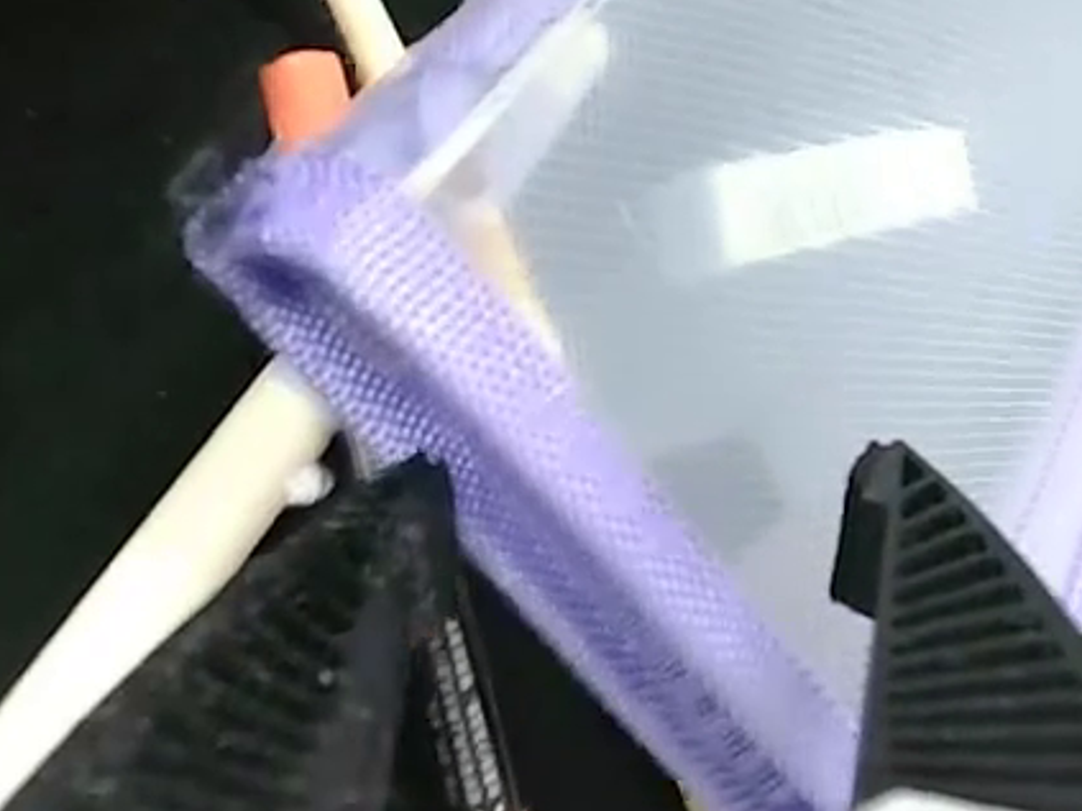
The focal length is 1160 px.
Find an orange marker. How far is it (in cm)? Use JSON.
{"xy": [300, 83], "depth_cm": 15.2}
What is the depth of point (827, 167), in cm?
19.6
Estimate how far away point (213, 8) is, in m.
0.156
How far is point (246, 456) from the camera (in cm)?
13.7
